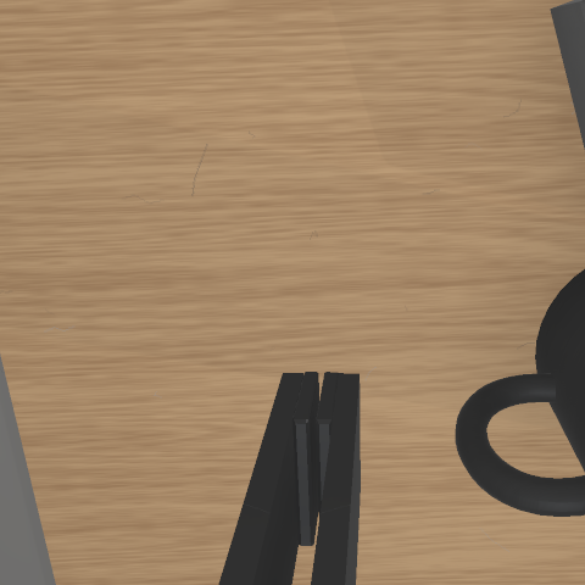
In this image, the spot at pixel [478, 154] sits on the gripper's right.
The side-to-side move that centers the gripper on the spot at pixel [222, 54] is 4.2 cm to the left.
The left-right offset of the spot at pixel [380, 423] with respect to the end effector is 1.0 cm to the right.
Along where the gripper points, the separation between its tips and the spot at pixel [478, 154] is 13.3 cm.
